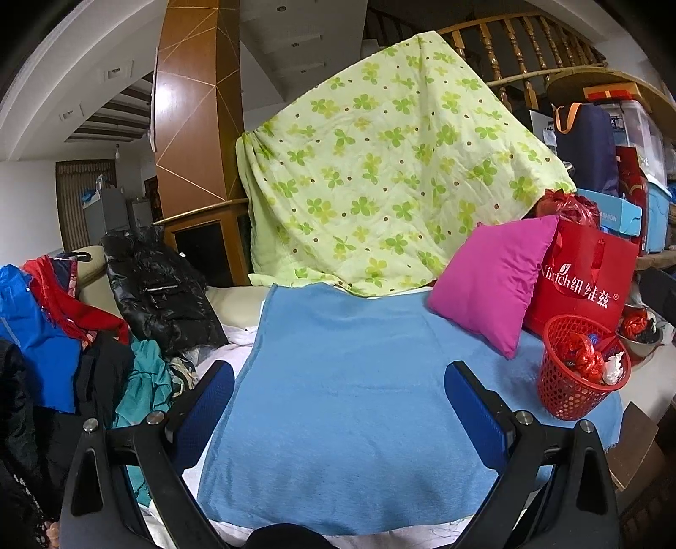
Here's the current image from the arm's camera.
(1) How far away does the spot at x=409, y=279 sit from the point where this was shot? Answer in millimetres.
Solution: around 1093 millimeters
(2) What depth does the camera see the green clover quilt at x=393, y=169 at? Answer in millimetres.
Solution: around 1111 millimeters
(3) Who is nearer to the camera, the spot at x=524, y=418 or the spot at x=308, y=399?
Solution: the spot at x=524, y=418
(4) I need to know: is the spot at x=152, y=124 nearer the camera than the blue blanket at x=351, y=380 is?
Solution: no
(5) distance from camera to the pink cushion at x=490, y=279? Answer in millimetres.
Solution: around 594 millimeters
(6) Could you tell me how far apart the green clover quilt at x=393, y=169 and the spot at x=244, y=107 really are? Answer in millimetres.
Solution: around 3816 millimeters
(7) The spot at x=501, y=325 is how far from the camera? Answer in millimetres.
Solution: around 546 millimeters
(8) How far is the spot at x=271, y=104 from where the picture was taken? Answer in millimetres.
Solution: around 3501 millimeters
